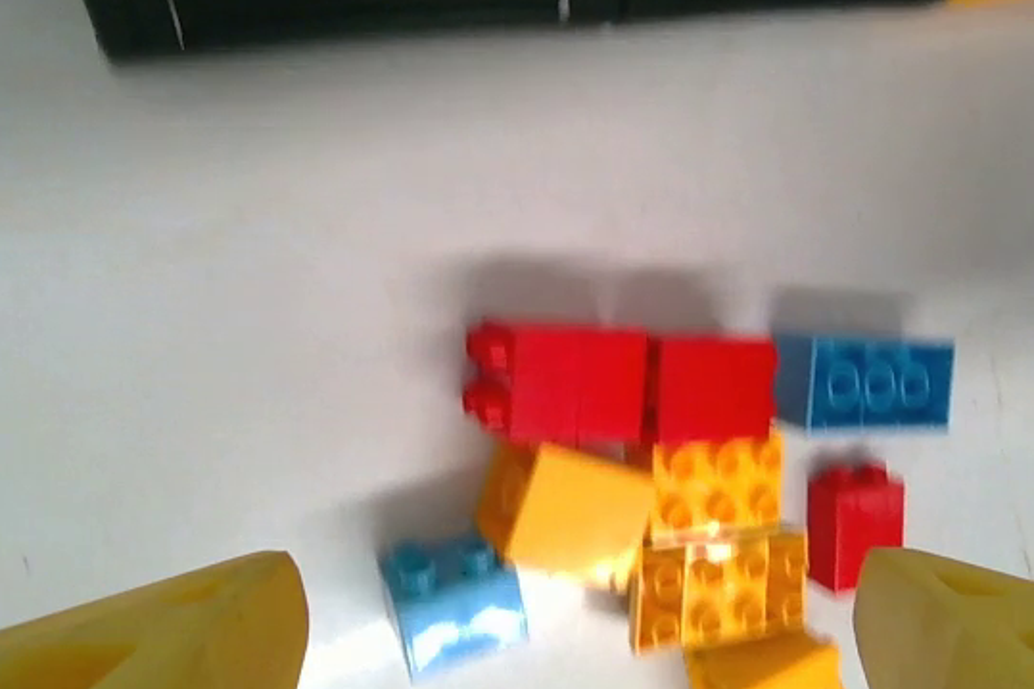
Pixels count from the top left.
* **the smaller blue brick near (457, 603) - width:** 3.1 centimetres
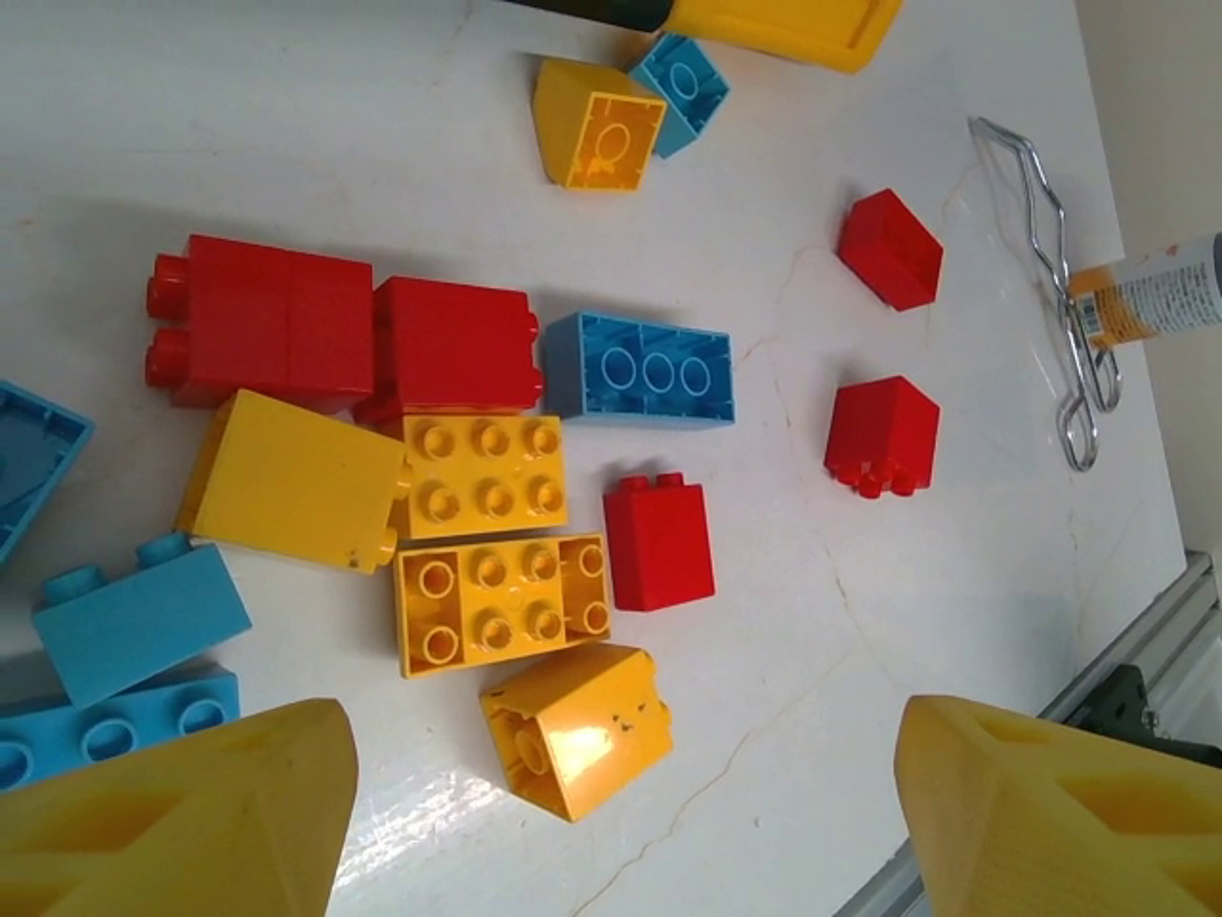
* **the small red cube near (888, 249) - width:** 3.6 centimetres
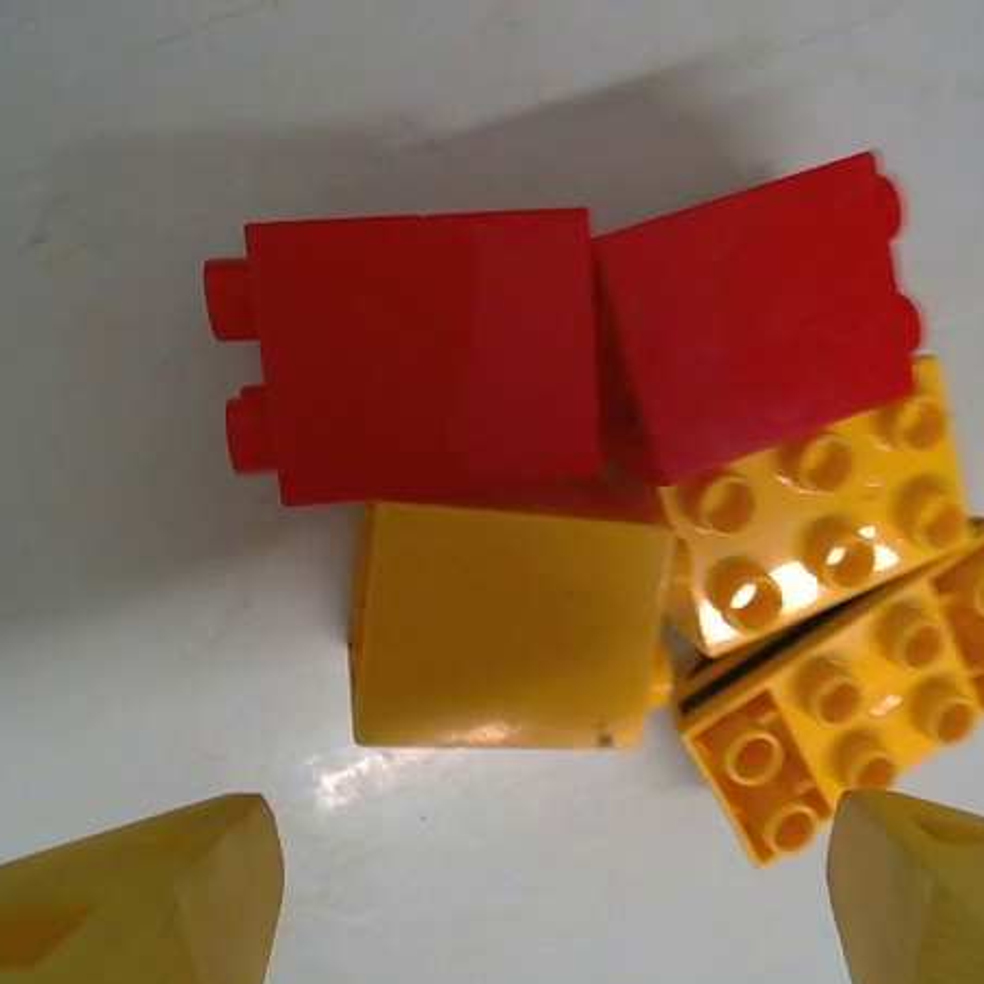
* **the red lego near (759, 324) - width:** 3.9 centimetres
